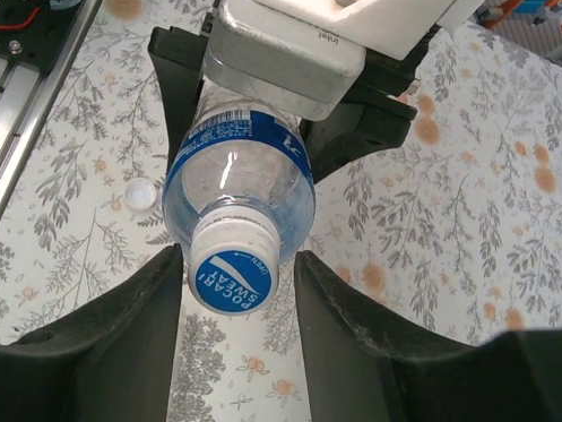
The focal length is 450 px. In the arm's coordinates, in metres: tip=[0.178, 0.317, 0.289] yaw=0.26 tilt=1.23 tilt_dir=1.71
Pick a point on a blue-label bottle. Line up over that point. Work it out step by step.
Blue-label bottle: at (241, 171)
Where the gripper would land: (237, 260)
Error right in the picture ≈ 0.002 m
Error up in the picture ≈ 0.034 m
Picture right, in the arm's axes = (cos(yaw), sin(yaw)) = (cos(0.26), sin(0.26)) = (0.966, 0.257)
Picture up, in the arm's axes = (-sin(yaw), cos(yaw)) = (-0.257, 0.966)
Move = error right × picture right + error up × picture up = 0.002 × (0.966, 0.257) + 0.034 × (-0.257, 0.966) = (-0.007, 0.033) m
New position = tip + move = (0.178, 0.317) + (-0.007, 0.033) = (0.171, 0.350) m
Distance to move = √((-0.007)² + 0.033²) = 0.034 m
Lined up before the move (within 0.02 m)? 0.034 ≥ 0.02, so no
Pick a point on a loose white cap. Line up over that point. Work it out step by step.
Loose white cap: at (141, 196)
Where the gripper would land: (237, 260)
Error right in the picture ≈ -0.005 m
Error up in the picture ≈ 0.119 m
Picture right, in the arm's axes = (cos(yaw), sin(yaw)) = (cos(0.26), sin(0.26)) = (0.966, 0.257)
Picture up, in the arm's axes = (-sin(yaw), cos(yaw)) = (-0.257, 0.966)
Move = error right × picture right + error up × picture up = -0.005 × (0.966, 0.257) + 0.119 × (-0.257, 0.966) = (-0.035, 0.114) m
New position = tip + move = (0.178, 0.317) + (-0.035, 0.114) = (0.143, 0.431) m
Distance to move = √((-0.035)² + 0.114²) = 0.119 m
Lined up before the move (within 0.02 m)? 0.119 ≥ 0.02, so no
